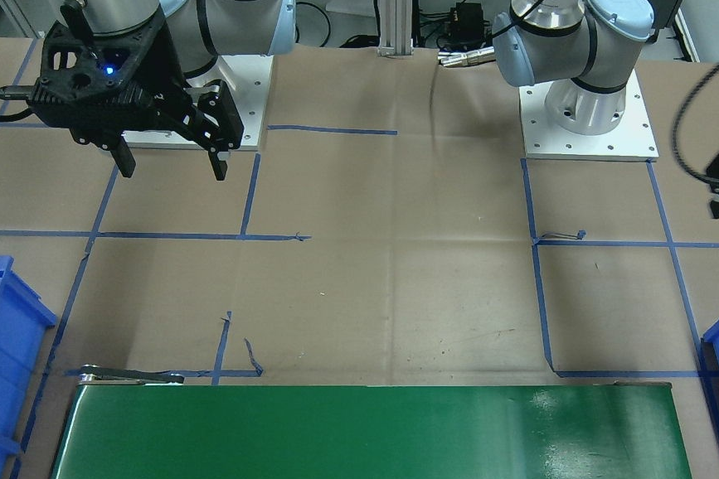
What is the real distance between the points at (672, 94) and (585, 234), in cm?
43.6
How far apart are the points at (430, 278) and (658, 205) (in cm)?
44.2
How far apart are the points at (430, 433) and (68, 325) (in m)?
0.575
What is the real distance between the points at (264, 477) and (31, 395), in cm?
37.9
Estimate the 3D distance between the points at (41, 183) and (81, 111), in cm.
72.0
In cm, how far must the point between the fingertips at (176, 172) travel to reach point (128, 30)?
17.4
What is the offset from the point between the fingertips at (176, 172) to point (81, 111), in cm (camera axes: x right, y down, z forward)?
1.1, -0.9, -17.4
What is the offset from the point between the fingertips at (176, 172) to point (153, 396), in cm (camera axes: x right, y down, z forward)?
-10.1, 25.8, 15.8
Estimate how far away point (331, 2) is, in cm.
232.9
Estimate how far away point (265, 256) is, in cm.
94.7
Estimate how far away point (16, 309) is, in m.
0.788
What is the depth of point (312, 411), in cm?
75.0
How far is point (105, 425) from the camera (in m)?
0.727
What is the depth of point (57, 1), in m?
0.407
